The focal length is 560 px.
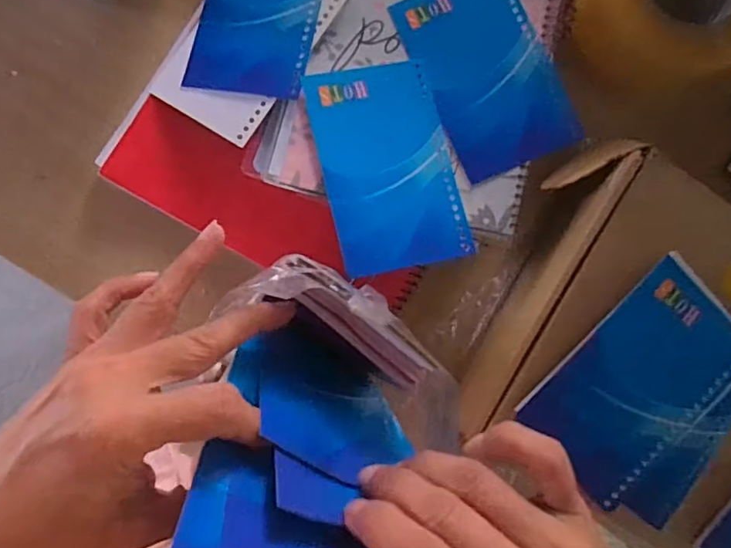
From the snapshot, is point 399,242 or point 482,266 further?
point 482,266

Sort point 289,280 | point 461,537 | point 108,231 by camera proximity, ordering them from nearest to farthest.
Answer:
point 461,537 → point 289,280 → point 108,231

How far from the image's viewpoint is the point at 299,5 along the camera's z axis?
0.351 metres

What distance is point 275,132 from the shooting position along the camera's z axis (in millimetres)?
344

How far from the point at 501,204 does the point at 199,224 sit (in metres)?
0.195

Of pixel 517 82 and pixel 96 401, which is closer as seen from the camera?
pixel 96 401

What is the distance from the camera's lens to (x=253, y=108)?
34.7 centimetres

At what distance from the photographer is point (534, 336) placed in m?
0.333

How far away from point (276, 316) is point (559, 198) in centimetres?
23.5

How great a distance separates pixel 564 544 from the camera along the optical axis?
0.665ft

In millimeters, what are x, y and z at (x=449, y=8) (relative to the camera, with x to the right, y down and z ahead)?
(55, -173, 356)

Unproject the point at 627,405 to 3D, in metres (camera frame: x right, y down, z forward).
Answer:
(0.150, 0.075, 0.327)

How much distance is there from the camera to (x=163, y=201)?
0.361 meters

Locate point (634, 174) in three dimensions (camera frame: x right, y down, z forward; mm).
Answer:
(162, -61, 335)

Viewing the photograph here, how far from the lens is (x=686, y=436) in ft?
1.087

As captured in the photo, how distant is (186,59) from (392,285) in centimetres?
20.1

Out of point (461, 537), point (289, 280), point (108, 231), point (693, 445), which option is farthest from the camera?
point (108, 231)

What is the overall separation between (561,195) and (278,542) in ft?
0.950

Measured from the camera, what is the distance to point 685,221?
37.1 centimetres

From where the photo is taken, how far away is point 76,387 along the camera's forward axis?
209 mm

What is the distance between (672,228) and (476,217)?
134mm

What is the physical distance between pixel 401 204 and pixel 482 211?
0.052m

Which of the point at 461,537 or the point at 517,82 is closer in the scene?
the point at 461,537
